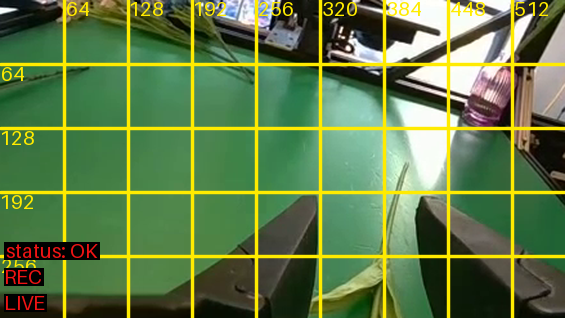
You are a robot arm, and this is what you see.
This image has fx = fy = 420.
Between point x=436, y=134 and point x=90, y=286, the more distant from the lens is point x=436, y=134.
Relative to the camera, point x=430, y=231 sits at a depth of 9 cm.
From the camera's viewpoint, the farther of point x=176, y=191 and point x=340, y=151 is point x=340, y=151.
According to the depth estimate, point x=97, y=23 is 65 cm from the camera.
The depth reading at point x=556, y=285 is 6 cm.
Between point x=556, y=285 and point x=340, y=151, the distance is 44 cm.
